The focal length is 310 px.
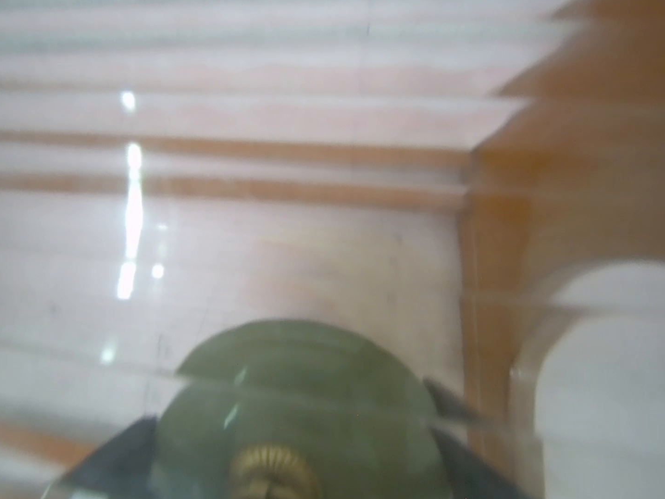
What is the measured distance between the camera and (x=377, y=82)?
0.720ft

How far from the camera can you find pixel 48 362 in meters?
0.168

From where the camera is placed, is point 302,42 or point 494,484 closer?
point 494,484

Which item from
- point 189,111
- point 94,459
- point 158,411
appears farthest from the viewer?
point 189,111

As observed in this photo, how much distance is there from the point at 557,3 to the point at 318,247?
234 millimetres

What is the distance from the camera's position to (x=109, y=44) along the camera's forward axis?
234mm

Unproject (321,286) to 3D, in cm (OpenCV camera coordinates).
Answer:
(-0.8, 2.0, 18.3)

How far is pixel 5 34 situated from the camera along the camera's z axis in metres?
0.240

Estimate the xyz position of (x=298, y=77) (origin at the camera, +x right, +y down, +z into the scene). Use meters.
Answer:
(-0.026, -0.116, 0.221)

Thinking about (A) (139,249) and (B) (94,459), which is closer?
(B) (94,459)

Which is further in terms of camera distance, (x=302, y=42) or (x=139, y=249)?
(x=302, y=42)

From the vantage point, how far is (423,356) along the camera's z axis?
0.572ft

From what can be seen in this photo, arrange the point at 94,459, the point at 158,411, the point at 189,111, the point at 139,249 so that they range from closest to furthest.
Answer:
the point at 94,459
the point at 158,411
the point at 139,249
the point at 189,111

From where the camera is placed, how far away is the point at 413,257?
188 millimetres

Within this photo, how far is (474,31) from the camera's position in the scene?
232 millimetres

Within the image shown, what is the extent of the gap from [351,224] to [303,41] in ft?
0.467

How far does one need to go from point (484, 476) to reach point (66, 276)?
234 millimetres

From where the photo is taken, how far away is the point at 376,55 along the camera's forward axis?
8.90 inches

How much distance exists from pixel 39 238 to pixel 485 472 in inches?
10.39

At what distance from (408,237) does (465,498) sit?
0.136 metres

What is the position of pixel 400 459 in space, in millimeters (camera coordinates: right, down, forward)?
(15, 44, 74)

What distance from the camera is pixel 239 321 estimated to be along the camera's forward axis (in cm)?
17.7

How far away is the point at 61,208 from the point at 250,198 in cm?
13.5
